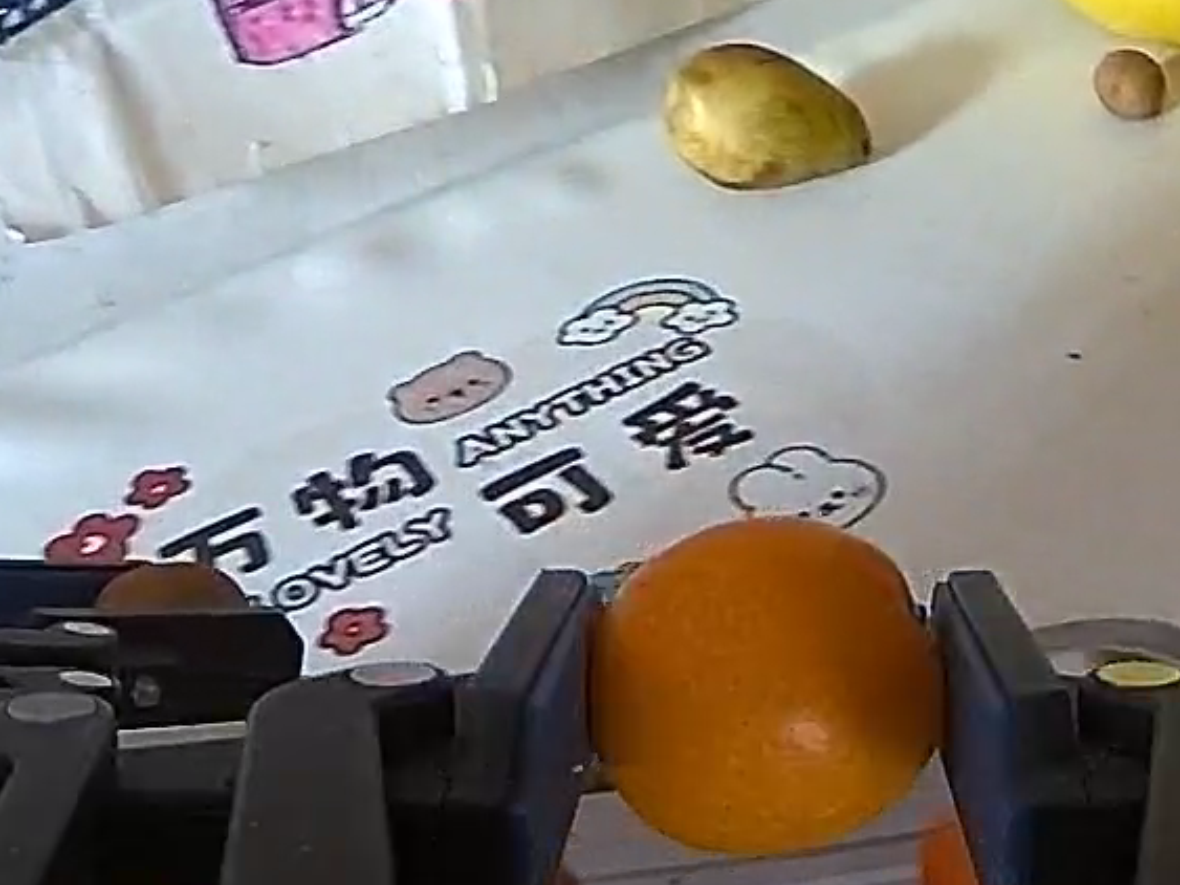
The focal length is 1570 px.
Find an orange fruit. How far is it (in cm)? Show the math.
Position in the image: (766, 697)
Endpoints: (765, 519), (765, 852)
Size in pixels = 852 − 519 = 333 px
Actual size ≈ 2.9 cm
Distance = focal length × actual size ÷ size in pixels = 1570 × 2.9 ÷ 333 = 13.7 cm
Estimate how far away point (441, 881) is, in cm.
9.4
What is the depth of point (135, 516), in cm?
45.7
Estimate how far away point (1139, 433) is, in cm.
42.8
